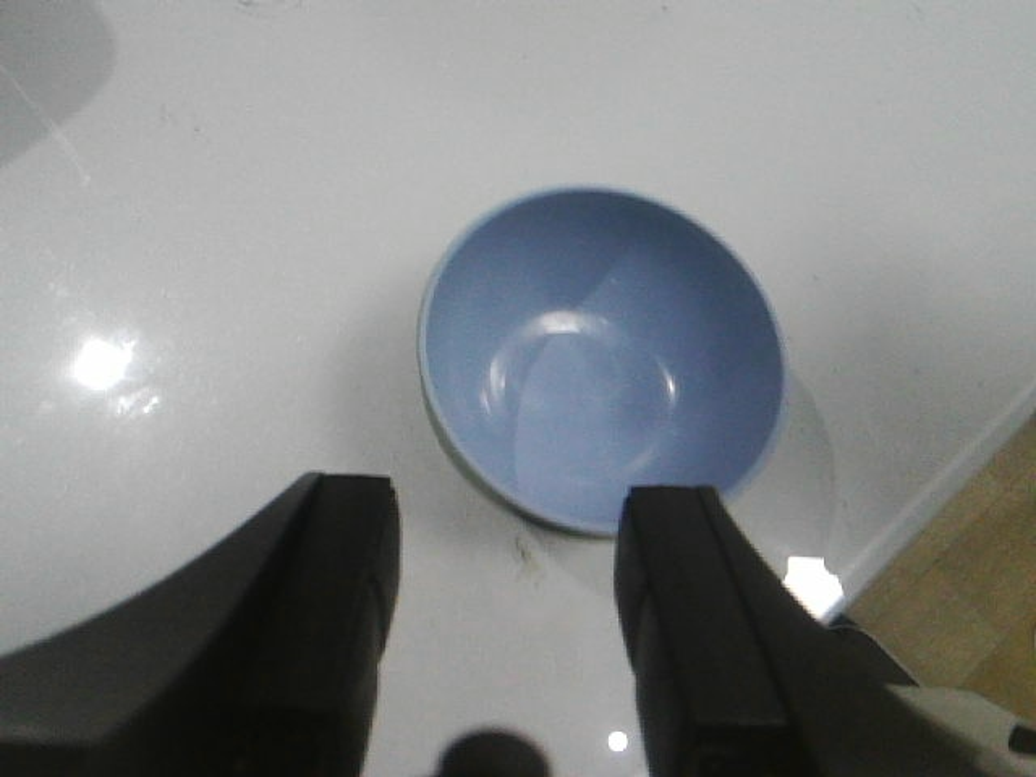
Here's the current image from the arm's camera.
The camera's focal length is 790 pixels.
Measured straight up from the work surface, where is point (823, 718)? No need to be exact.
It's 258 millimeters up.
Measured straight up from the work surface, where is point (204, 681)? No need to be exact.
Its height is 255 millimeters.
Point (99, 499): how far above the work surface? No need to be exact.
It's 0 millimeters up.
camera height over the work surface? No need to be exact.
The camera is at 334 millimeters.
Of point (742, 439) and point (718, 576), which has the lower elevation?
It's point (742, 439).
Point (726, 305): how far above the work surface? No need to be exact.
It's 50 millimeters up.
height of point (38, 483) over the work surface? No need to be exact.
It's 0 millimeters up.
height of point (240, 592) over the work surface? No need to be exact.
Its height is 247 millimeters.
